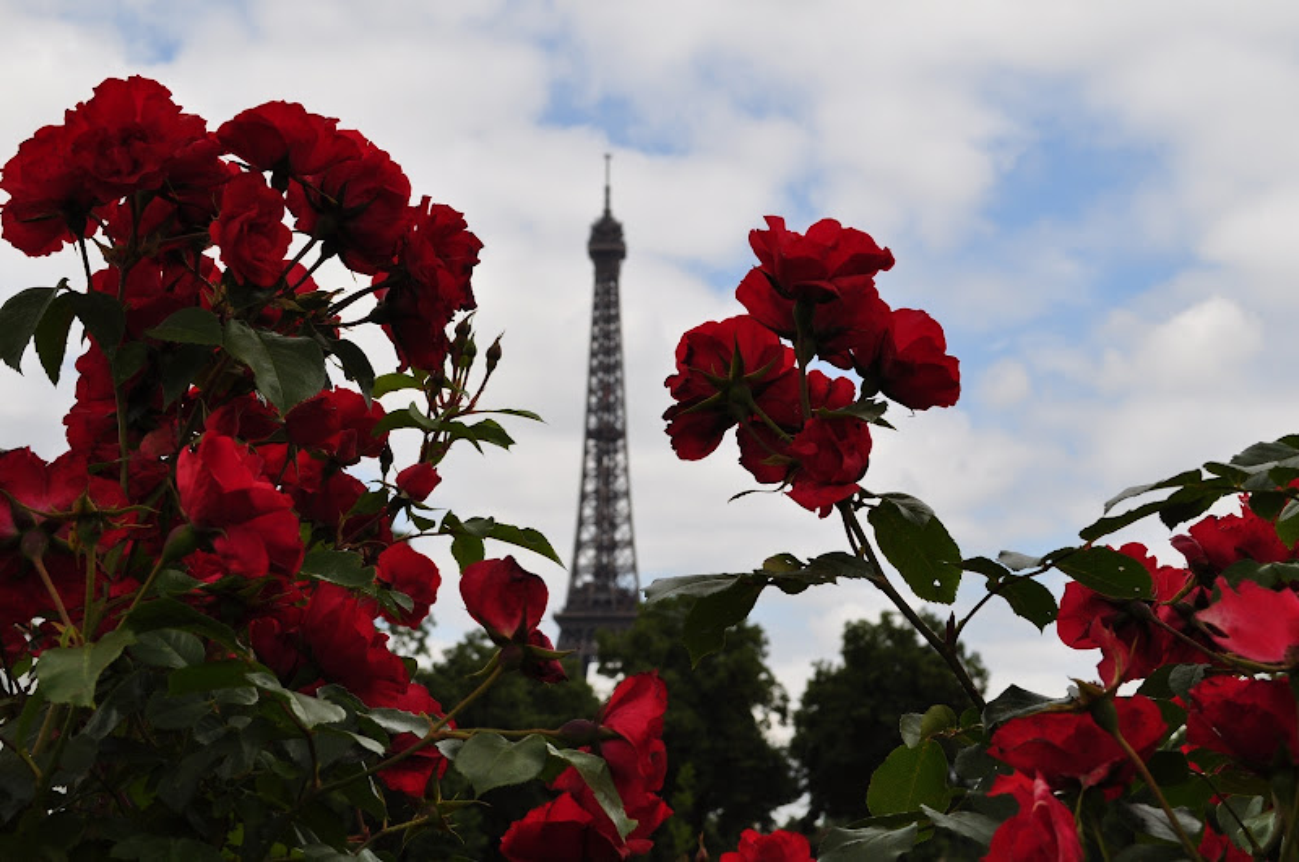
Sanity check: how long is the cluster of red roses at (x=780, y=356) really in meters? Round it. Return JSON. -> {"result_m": 0.16}
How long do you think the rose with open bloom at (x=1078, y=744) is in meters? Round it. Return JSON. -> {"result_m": 0.08}
